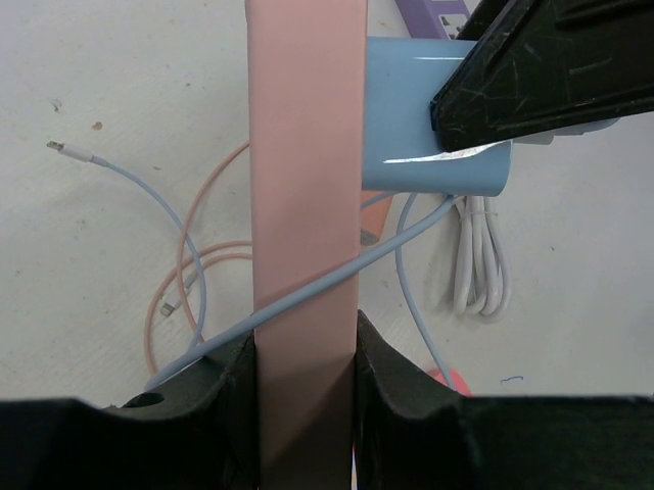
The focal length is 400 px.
how much farther the long pink plastic socket block seen at column 308, row 204 is than point column 59, row 448 - 0.06 m
closer to camera (point column 208, row 267 vs point column 522, row 109) - Point column 522, row 109
point column 324, row 437 range from camera - 0.11 m
greater camera distance (point column 326, row 374, point column 215, row 300) - Point column 215, row 300
point column 123, row 41 camera depth - 0.29 m
point-to-point distance point column 59, row 448–point column 326, row 374 - 0.07 m
range point column 208, row 267 to the long pink plastic socket block seen at column 308, row 204 - 0.19 m
